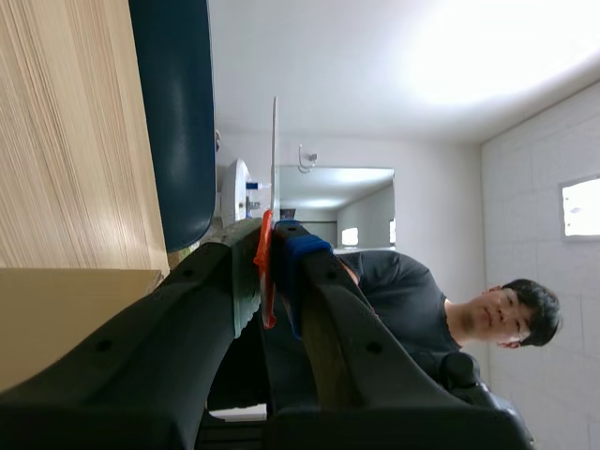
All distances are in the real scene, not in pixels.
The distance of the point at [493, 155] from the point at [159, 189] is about 2.73 meters.
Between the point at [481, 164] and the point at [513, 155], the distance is 0.37 meters.
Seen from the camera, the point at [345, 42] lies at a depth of 1.61 meters.
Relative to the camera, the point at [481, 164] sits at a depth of 2.86 meters.
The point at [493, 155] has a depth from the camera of 2.70 meters.
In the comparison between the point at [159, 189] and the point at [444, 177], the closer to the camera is the point at [159, 189].
